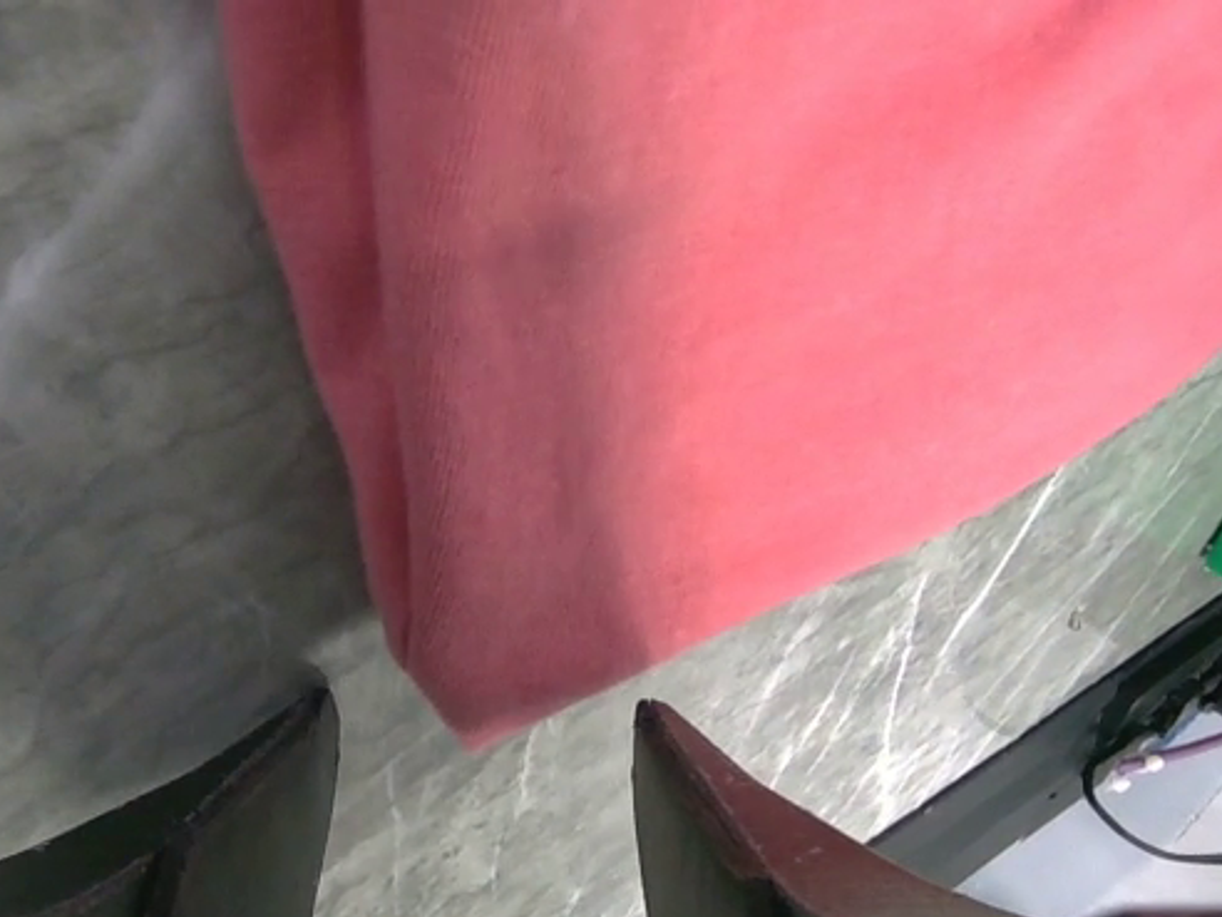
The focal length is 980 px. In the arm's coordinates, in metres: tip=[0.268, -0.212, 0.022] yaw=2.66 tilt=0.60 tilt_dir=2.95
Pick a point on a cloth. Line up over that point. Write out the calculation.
Cloth: at (696, 304)
Where the gripper would land: (432, 661)
Gap right in the image: about 0.030 m
Gap up in the image: about 0.061 m
Image right, in the arm's axes = (cos(yaw), sin(yaw)) = (cos(2.66), sin(2.66)) = (-0.886, 0.463)
Image up, in the arm's axes = (-sin(yaw), cos(yaw)) = (-0.463, -0.886)
Move = gap right * image right + gap up * image up = 0.030 * (-0.886, 0.463) + 0.061 * (-0.463, -0.886) = (-0.055, -0.040) m
New position = tip + move = (0.268, -0.212) + (-0.055, -0.040) = (0.213, -0.252) m
Length of the move = sqrt((-0.055)^2 + (-0.040)^2) = 0.068 m
Lined up before moving (within 0.02 m)? 0.068 >= 0.02, so no
